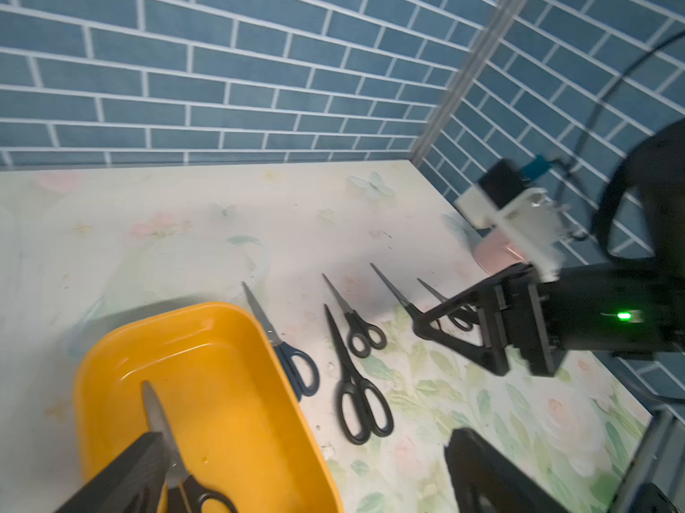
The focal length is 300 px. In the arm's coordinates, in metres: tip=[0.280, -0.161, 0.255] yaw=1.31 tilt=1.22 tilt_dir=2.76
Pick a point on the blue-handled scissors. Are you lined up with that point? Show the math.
Blue-handled scissors: pixel (293, 352)
Going straight down, the gripper lands at: (217, 509)
Gap right in the image ≈ 0.064 m
Gap up in the image ≈ 0.145 m
Image right, in the arm's axes = (cos(yaw), sin(yaw)) = (cos(1.31), sin(1.31)) = (0.258, 0.966)
Image up, in the arm's axes = (-sin(yaw), cos(yaw)) = (-0.966, 0.258)
Move = gap right · image right + gap up · image up = 0.064 · (0.258, 0.966) + 0.145 · (-0.966, 0.258) = (-0.124, 0.099) m
Goal = tip + move = (0.280, -0.161) + (-0.124, 0.099) = (0.156, -0.062) m
Distance to move = √((-0.124)² + 0.099²) = 0.159 m
Lined up (within 0.02 m)? 0.159 ≥ 0.02, so no
